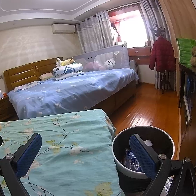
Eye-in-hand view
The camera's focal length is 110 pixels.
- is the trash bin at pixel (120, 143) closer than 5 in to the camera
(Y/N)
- N.
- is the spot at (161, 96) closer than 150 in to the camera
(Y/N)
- Y.
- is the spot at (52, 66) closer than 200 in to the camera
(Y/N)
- Y.
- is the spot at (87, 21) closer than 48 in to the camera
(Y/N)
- N.
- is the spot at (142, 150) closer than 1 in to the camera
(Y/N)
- N.
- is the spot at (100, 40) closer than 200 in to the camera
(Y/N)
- Y.
